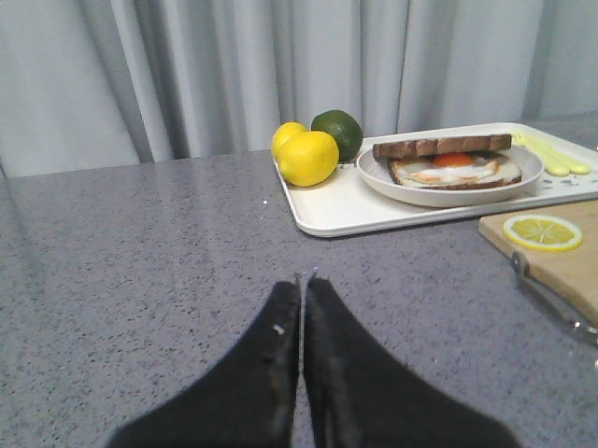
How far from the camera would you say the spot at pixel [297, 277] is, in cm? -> 36cm
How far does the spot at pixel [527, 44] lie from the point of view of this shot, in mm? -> 735mm
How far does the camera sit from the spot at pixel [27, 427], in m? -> 0.26m
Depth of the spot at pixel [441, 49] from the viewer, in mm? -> 733mm
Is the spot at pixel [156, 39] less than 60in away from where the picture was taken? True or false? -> true
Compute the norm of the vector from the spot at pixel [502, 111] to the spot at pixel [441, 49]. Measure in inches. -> 6in
